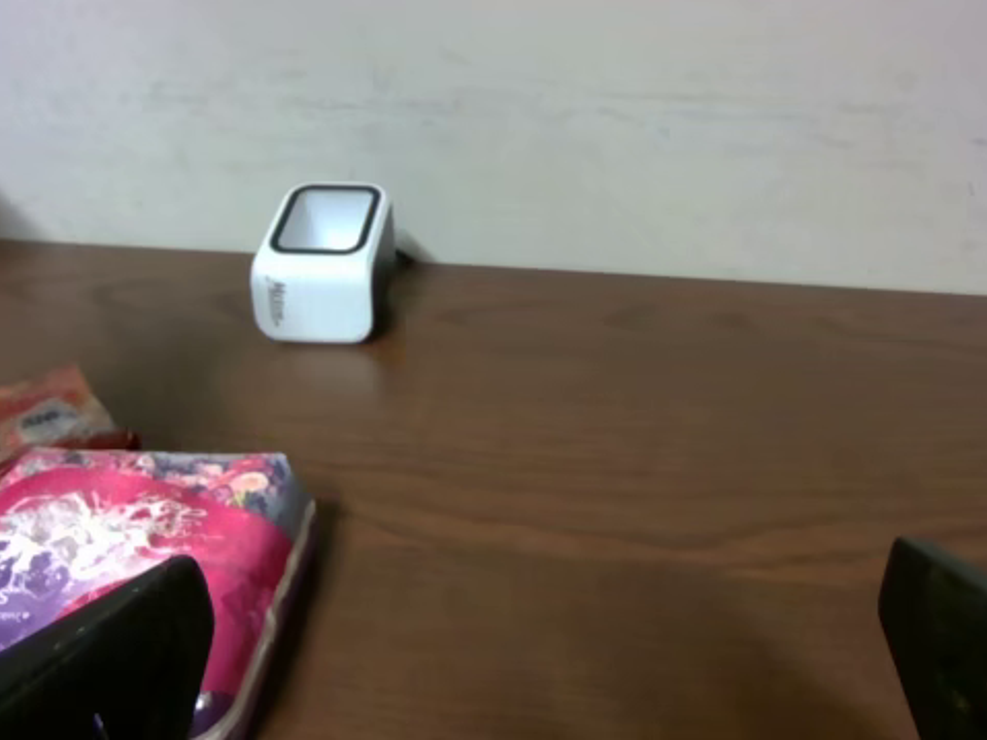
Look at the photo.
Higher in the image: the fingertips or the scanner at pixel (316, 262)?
The scanner at pixel (316, 262) is higher in the image.
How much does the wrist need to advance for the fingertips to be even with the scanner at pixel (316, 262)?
Around 15.1 in forward.
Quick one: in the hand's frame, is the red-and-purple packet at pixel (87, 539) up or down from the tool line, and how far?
It's 3.4 in down.
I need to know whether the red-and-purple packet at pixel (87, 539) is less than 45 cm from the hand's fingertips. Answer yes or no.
yes
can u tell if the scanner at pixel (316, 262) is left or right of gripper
left
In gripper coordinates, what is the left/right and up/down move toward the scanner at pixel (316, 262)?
It's 6.1 in left and 2.3 in down in the gripper's frame.
